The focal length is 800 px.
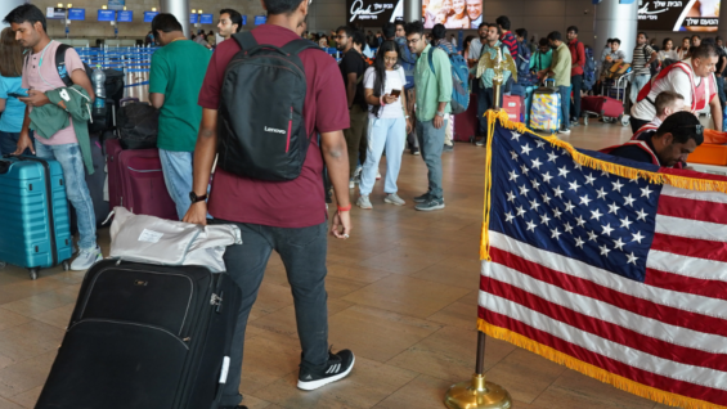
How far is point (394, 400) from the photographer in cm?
367

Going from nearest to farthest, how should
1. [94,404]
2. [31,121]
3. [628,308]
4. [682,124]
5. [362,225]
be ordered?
[94,404], [628,308], [682,124], [31,121], [362,225]

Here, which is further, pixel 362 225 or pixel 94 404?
pixel 362 225

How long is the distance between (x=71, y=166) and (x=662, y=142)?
3920mm

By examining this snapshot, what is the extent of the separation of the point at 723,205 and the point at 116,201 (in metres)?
5.00

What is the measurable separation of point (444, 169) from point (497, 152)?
681 centimetres

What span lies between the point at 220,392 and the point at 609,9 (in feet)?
50.5

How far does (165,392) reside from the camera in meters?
2.58

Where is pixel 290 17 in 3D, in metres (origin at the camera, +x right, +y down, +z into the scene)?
(-0.28, -0.72, 3.16)

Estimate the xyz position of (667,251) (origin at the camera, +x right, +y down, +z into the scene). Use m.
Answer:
(1.15, 0.18, 2.98)

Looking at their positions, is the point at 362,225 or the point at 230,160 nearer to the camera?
the point at 230,160

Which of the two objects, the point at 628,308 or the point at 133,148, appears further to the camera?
the point at 133,148

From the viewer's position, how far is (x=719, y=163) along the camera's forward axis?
5.73m

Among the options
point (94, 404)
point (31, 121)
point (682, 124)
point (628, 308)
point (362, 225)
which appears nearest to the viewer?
point (94, 404)

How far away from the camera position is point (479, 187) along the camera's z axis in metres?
9.12

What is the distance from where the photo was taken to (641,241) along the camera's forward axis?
305 cm

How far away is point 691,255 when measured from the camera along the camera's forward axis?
2919 mm

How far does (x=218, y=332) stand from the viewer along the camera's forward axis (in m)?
2.82

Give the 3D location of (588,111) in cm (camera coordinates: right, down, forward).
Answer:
(465, -192, 1644)

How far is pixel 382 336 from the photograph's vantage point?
4522 millimetres

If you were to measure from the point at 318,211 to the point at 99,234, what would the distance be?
4077 mm

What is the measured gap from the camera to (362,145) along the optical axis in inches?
352

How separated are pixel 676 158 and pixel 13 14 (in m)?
4.23
